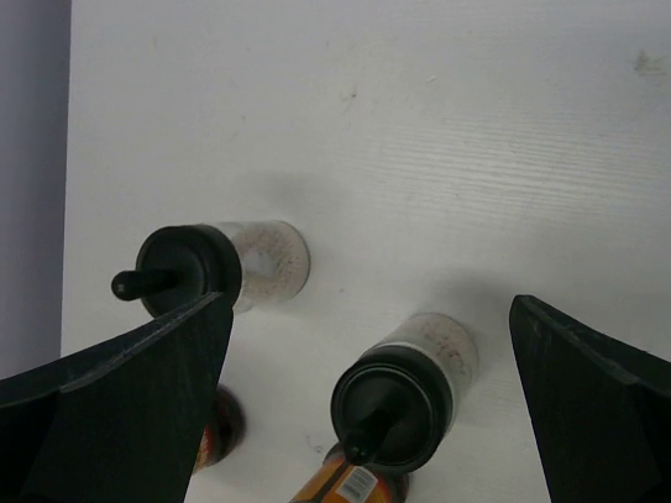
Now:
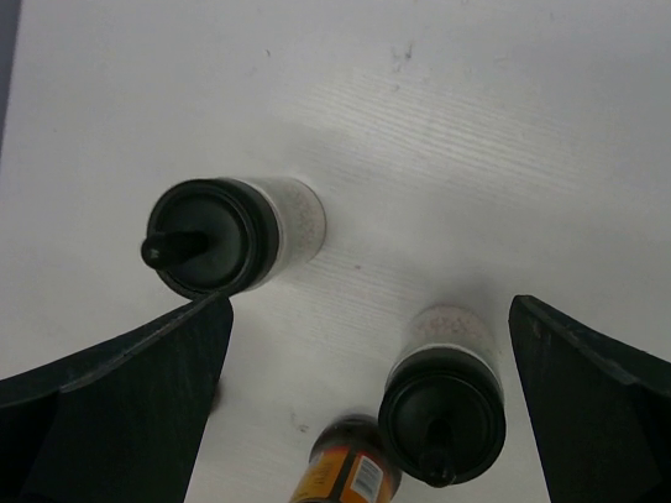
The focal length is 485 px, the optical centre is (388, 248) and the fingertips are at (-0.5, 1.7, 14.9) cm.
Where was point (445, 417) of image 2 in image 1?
[388, 406]
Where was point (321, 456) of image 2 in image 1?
[321, 468]
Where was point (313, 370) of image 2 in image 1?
[317, 391]
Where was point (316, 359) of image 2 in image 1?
[320, 381]
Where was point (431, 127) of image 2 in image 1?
[383, 153]
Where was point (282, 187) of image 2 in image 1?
[259, 227]
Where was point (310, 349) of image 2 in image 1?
[313, 373]
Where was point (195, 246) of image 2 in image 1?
[166, 281]
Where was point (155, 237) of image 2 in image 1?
[124, 275]
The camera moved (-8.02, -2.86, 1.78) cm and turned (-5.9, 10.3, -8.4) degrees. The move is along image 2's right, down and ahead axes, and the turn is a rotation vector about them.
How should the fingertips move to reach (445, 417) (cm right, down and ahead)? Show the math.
Same point in image 1: (388, 406)
Lens distortion: small
Without the rotation = (388, 406) rotated by (5.9, -10.3, 8.4) degrees = (282, 347)
Parallax in x = 282 - 445 = -163 px
Pixels from centre = 282 - 388 = -106 px
Depth = (focal length * move right - pixels from centre * move ahead) / parallax = (485 * (-8.02) - (-106) * 1.78) / (-163) = (-3889.7 - (-188.68)) / (-163) = -3701.02 / (-163) = 22.7 cm
Right of the camera = (x - centre x) * depth / focal length = (445 - 388) * 22.7 / 485 = 2.7 cm
Down from the camera = (y - centre y) * depth / focal length = (417 - 248) * 22.7 / 485 = 7.9 cm
From the fingertips = (right, down, depth) - fingertips = (2.7, 7.9, 22.7) - (-0.5, 1.7, 14.9) = (3.2, 6.2, 7.8) cm
Between the fingers? no
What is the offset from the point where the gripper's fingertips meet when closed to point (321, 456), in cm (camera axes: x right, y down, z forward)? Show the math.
Same point in image 1: (321, 468)
Lens distortion: small
Without the rotation = (321, 468) rotated by (5.9, -10.3, 8.4) degrees = (205, 401)
Parallax in x = 205 - 321 = -116 px
Pixels from centre = 205 - 388 = -183 px
Depth = (focal length * move right - pixels from centre * move ahead) / parallax = (485 * (-8.02) - (-183) * 1.78) / (-116) = (-3889.7 - (-325.74)) / (-116) = -3563.96 / (-116) = 30.7 cm
Right of the camera = (x - centre x) * depth / focal length = (321 - 388) * 30.7 / 485 = -4.2 cm
Down from the camera = (y - centre y) * depth / focal length = (456 - 248) * 30.7 / 485 = 13.2 cm
From the fingertips = (right, down, depth) - fingertips = (-4.2, 13.2, 30.7) - (-0.5, 1.7, 14.9) = (-3.7, 11.5, 15.8) cm
Between the fingers? no
